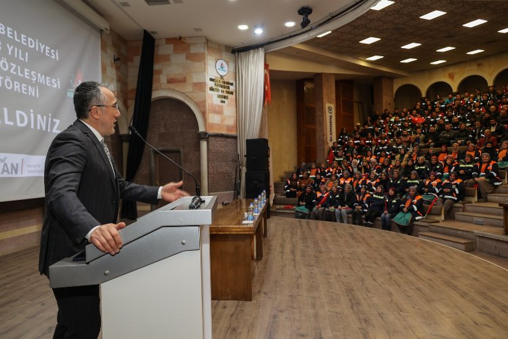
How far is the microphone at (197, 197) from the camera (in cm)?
127.9
